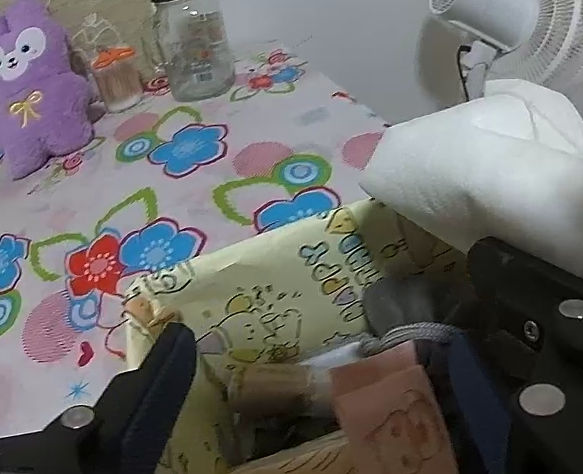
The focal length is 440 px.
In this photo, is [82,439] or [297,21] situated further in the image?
[297,21]

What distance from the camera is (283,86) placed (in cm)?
48.2

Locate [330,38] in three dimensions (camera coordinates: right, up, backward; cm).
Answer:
(6.0, 32.0, -65.6)

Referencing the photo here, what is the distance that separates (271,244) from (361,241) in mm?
38

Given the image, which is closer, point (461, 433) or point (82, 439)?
point (82, 439)

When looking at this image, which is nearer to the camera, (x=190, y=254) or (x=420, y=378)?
(x=420, y=378)

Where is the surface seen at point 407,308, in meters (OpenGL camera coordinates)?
(0.046, -0.029, -0.171)

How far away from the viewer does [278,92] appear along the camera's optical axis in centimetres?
47.4

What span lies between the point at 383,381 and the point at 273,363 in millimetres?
80

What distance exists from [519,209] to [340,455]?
0.317 ft

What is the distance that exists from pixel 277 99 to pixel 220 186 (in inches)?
5.96

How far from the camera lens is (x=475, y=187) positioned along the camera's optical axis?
9.9 cm

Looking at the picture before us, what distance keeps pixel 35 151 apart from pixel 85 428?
1.520 ft

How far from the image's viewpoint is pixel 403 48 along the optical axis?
2.360 feet

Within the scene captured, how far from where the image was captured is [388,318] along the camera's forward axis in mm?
175

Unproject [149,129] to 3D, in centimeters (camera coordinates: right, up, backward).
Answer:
(-16.0, 11.8, -46.2)

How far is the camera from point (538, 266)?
0.09 meters

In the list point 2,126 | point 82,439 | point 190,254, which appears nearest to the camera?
point 82,439

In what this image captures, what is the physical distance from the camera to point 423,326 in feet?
0.52

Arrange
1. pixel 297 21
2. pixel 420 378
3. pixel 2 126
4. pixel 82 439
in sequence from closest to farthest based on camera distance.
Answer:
1. pixel 82 439
2. pixel 420 378
3. pixel 2 126
4. pixel 297 21

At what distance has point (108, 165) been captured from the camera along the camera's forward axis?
423 millimetres

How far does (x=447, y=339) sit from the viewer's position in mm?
153

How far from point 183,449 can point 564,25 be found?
0.66 metres
